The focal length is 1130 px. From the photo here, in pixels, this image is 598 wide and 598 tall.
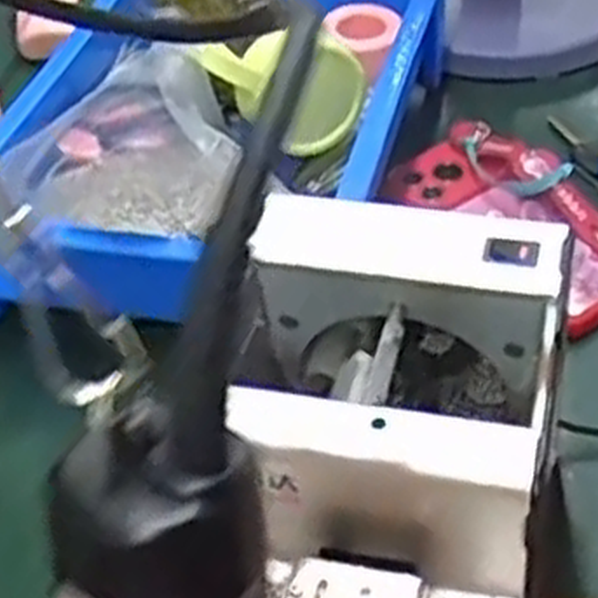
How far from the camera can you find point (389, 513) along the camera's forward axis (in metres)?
0.385

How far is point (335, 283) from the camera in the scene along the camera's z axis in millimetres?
426

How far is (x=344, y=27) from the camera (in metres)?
0.690

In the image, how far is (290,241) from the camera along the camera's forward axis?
0.432 m

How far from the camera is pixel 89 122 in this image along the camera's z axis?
25.33 inches

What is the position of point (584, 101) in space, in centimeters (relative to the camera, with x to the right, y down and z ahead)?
(19.0, -13.1, 73.2)

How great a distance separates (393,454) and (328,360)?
0.340 feet

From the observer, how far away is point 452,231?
1.407 ft

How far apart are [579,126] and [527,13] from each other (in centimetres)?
9.1

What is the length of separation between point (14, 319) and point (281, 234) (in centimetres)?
23.8

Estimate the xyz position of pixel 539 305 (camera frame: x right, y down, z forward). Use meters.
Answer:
(0.087, 0.003, 0.404)

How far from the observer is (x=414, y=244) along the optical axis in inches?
16.79

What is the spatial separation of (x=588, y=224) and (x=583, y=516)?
7.08 inches

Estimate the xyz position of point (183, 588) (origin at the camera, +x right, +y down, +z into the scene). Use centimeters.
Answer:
(-2.0, 5.2, 21.4)

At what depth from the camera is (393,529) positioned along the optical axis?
0.390m

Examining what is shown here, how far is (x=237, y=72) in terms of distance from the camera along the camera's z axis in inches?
23.31
